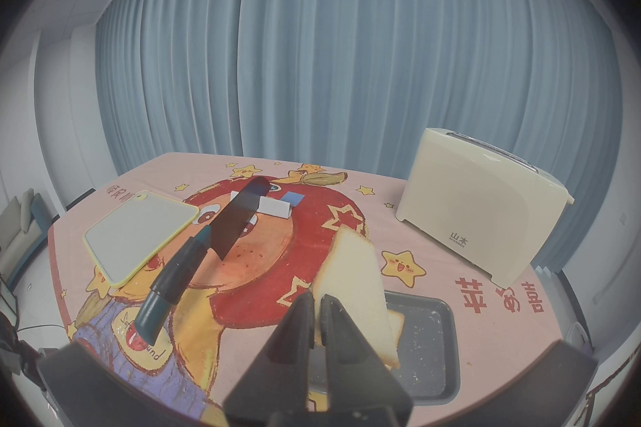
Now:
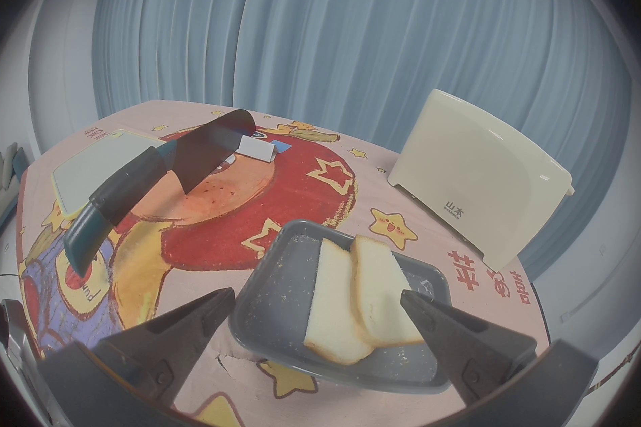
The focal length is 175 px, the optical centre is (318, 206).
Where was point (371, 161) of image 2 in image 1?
[379, 197]
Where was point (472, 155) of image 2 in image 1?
[469, 189]
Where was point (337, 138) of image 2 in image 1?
[345, 176]
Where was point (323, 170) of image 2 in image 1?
[336, 218]
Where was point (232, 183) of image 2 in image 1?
[259, 245]
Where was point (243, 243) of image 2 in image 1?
[278, 301]
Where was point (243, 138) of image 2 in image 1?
[261, 198]
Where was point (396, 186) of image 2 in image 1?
[404, 222]
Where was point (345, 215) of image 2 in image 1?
hidden
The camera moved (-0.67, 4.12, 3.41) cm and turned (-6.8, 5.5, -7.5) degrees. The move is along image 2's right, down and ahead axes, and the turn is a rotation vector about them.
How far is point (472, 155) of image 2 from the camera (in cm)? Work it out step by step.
Match in image 1: (469, 189)
Lens distortion: too large to triangulate
Estimated depth ≈ 16.3 cm
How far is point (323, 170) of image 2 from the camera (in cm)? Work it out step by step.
Match in image 1: (336, 218)
Lens distortion: small
With the camera's turn undone = (336, 218) rotated by (6.8, -5.5, 7.5) degrees = (319, 198)
Shift in y = 198 - 170 = 28 px
Pixels from centre = 198 - 206 = -8 px
Depth = (focal length · move down - pixels from centre · move ahead) / shift = (175 · 4.12 - (-8) · 3.41) / 28 = (721 - (-27.28)) / 28 = 748.28 / 28 = 26.7 cm
